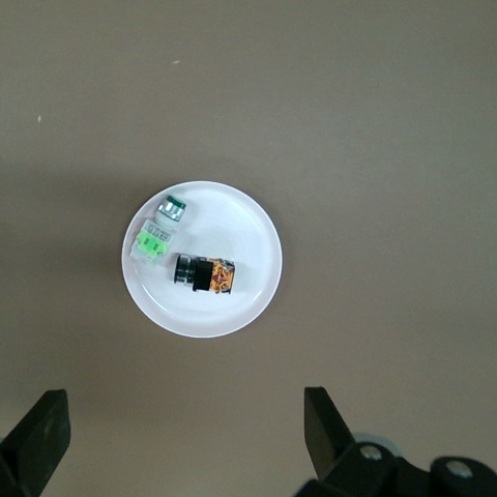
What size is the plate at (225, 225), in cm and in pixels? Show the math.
True size ≈ 18.3 cm
Opposite edges: (122, 259), (281, 259)
Size in pixels = 281 - 122 = 159 px
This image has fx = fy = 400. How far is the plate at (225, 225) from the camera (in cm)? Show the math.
Depth = focal length × true size / size in pixels = 400 × 18.3 / 159 = 46.0 cm
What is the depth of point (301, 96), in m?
0.441
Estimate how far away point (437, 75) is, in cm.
43.3
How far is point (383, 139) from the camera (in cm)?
44.7
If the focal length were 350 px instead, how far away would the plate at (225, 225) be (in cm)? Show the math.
Depth = focal length × true size / size in pixels = 350 × 18.3 / 159 = 40.3 cm
